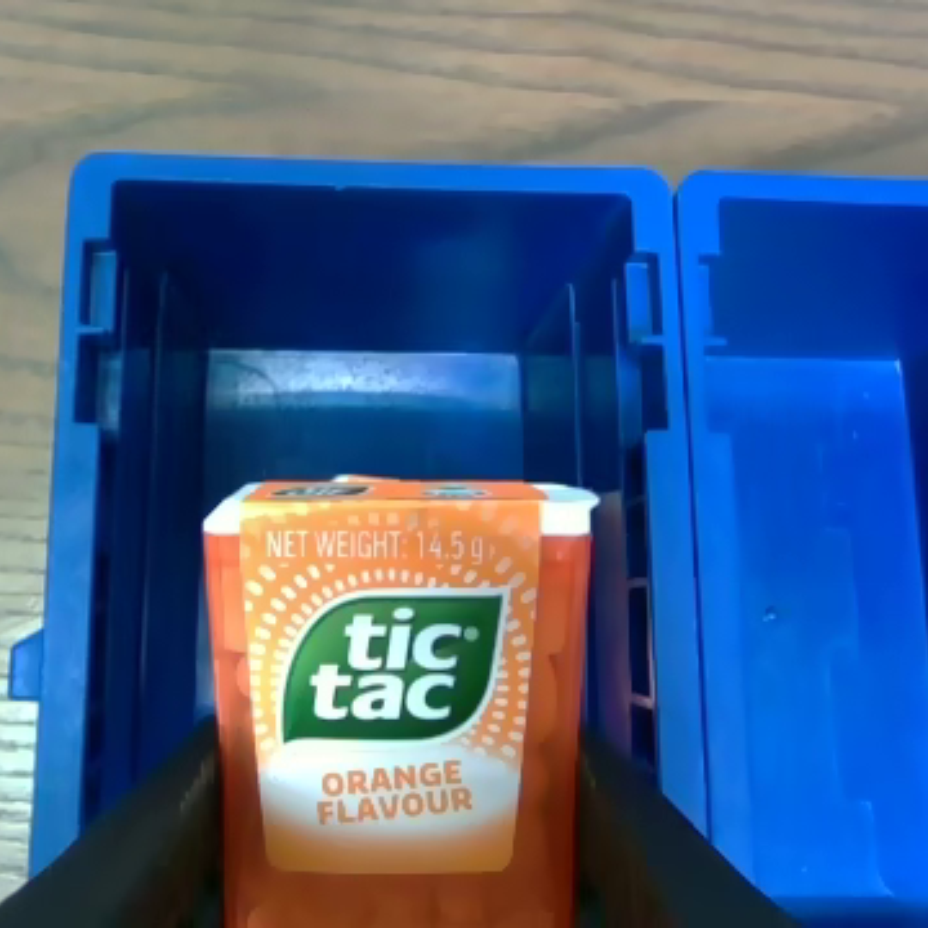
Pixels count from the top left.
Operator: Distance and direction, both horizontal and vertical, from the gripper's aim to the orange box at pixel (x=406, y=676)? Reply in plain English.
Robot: Shift 0.003 m right and 0.024 m up.
